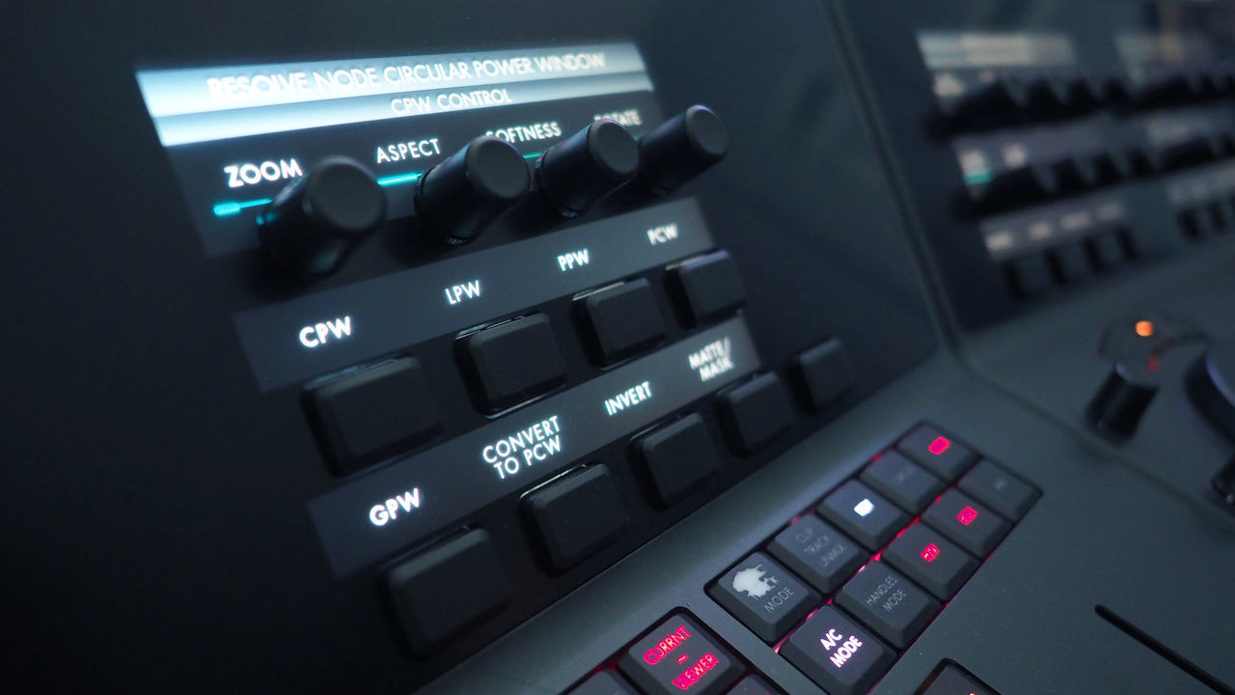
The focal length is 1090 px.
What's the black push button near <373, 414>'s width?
1.6 cm.
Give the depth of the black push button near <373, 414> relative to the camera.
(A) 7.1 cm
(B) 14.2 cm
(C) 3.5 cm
B
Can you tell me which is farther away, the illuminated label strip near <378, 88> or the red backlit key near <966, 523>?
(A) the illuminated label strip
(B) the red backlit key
B
